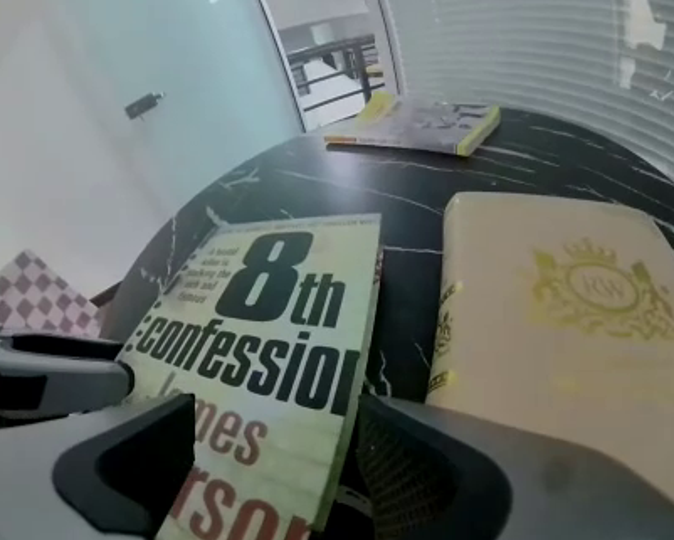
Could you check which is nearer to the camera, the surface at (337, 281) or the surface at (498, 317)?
The surface at (498, 317).
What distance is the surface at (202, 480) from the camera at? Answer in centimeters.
About 8 centimeters.
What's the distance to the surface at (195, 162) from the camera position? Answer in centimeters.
About 125 centimeters.
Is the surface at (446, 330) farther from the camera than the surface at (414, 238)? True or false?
False.
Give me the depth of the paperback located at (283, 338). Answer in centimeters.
About 13 centimeters.
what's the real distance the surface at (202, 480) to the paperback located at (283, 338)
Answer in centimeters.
About 8 centimeters.
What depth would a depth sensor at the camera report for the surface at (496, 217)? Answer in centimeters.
About 15 centimeters.
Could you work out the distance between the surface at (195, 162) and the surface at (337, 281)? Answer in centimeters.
About 151 centimeters.
